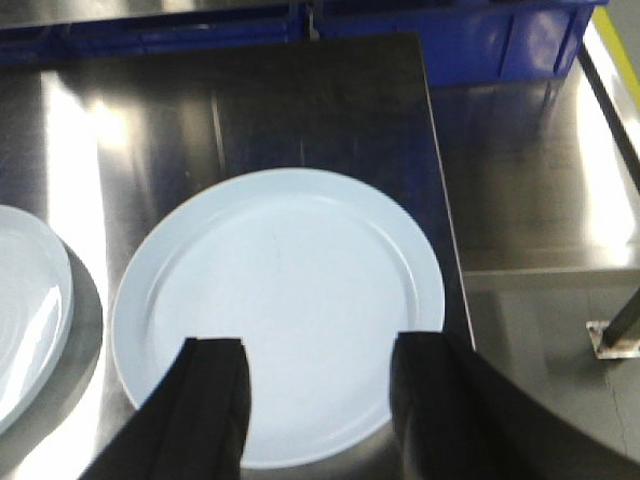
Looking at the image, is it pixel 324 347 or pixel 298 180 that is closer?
pixel 324 347

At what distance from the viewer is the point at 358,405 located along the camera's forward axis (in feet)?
0.90

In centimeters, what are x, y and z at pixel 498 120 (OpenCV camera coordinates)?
(31.8, -21.5, 96.2)

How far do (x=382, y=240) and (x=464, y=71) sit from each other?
0.76 metres

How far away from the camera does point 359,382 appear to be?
11.11 inches

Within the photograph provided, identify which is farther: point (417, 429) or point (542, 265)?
point (542, 265)

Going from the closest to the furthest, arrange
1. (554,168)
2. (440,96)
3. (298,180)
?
(298,180), (554,168), (440,96)

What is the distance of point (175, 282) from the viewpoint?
0.33 meters

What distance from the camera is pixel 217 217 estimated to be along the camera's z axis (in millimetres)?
346

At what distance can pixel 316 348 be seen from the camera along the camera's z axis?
0.973ft

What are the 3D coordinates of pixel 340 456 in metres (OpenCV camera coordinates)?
(0.010, 0.107, 0.271)

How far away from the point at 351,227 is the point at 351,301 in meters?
0.05

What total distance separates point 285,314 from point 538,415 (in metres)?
0.24

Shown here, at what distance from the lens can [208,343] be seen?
0.10m

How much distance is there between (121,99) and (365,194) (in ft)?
0.77

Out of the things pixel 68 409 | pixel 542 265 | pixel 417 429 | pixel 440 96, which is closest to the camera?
pixel 417 429

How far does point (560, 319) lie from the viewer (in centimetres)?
112.5

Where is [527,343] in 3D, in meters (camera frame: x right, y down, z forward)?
(0.417, 0.209, 1.102)

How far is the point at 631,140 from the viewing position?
2.892 ft

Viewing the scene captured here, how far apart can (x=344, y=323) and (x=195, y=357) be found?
8.20 inches

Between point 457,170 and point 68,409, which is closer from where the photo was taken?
point 68,409

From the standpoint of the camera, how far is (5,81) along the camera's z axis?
46.7 cm

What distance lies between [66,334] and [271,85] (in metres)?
0.24
